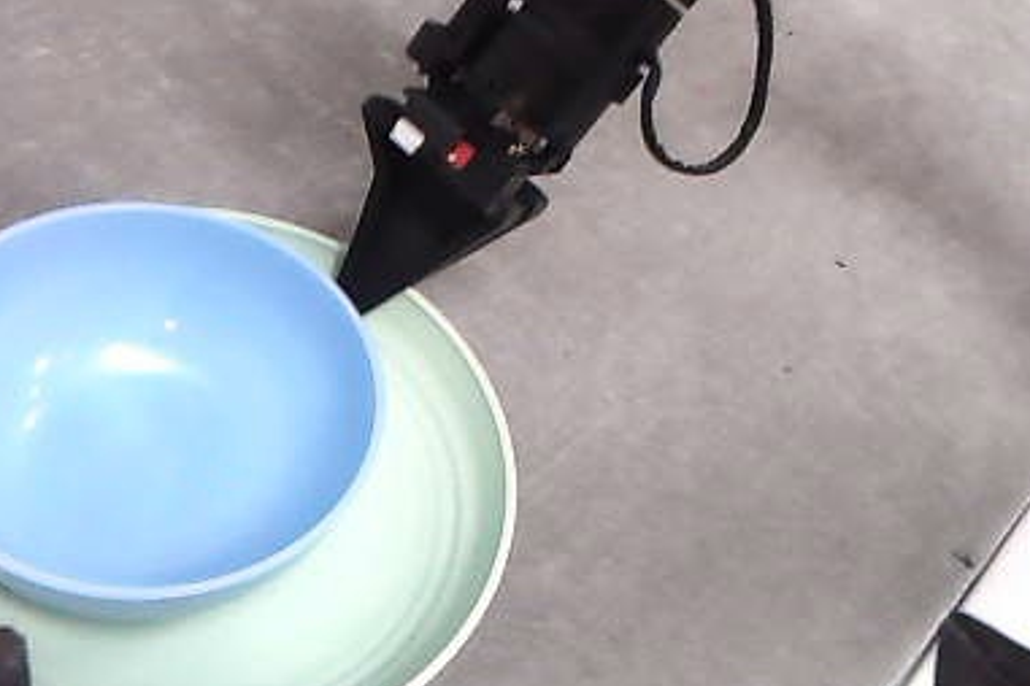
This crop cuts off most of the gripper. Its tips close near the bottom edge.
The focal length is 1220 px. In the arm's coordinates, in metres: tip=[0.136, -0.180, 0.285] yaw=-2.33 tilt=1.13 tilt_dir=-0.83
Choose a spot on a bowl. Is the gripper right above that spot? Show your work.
Bowl: at (131, 398)
Spot straight below the gripper: below the image
Gap right in the image ≈ -0.095 m
Gap up in the image ≈ 0.227 m
Image right, in the arm's axes = (cos(yaw), sin(yaw)) = (cos(-2.33), sin(-2.33)) = (-0.688, -0.725)
Image up, in the arm's axes = (-sin(yaw), cos(yaw)) = (0.725, -0.688)
Move = gap right · image right + gap up · image up = -0.095 · (-0.688, -0.725) + 0.227 · (0.725, -0.688) = (0.230, -0.087) m
Goal = tip + move = (0.136, -0.180) + (0.230, -0.087) = (0.366, -0.267) m
Distance to move = √(0.230² + (-0.087)²) = 0.246 m
Lined up (within 0.02 m)? 0.246 ≥ 0.02, so no
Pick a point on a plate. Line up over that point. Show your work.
Plate: at (412, 549)
Spot straight below the gripper: below the image
Gap right in the image ≈ 0.008 m
Gap up in the image ≈ 0.186 m
Image right, in the arm's axes = (cos(yaw), sin(yaw)) = (cos(-2.33), sin(-2.33)) = (-0.688, -0.725)
Image up, in the arm's axes = (-sin(yaw), cos(yaw)) = (0.725, -0.688)
Move = gap right · image right + gap up · image up = 0.008 · (-0.688, -0.725) + 0.186 · (0.725, -0.688) = (0.129, -0.134) m
Goal = tip + move = (0.136, -0.180) + (0.129, -0.134) = (0.265, -0.314) m
Distance to move = √(0.129² + (-0.134)²) = 0.186 m
Lined up already (within 0.02 m)? 0.186 ≥ 0.02, so no
